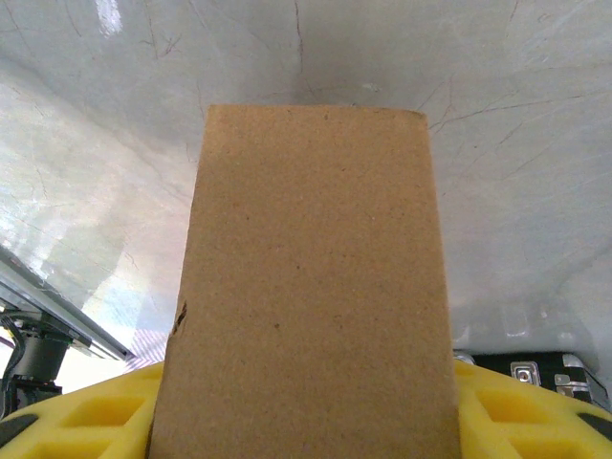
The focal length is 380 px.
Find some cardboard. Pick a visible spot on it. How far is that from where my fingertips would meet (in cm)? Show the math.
Where the fingertips would meet: pixel (303, 372), depth ≈ 9.3 cm
Cardboard: pixel (311, 287), depth ≈ 6.5 cm
Forward = object depth - fingertip depth = 6.5 - 9.3 = -2.8 cm
Right of the fingertips ≈ 0.1 cm
Down from the fingertips ≈ -2.5 cm
Total distance = √(forward² + right² + down²) = √((-2.8)² + 0.1² + (-2.5)²) = 3.8 cm
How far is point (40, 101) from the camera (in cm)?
13.5
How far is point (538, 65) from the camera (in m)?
0.105
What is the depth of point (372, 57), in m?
0.108
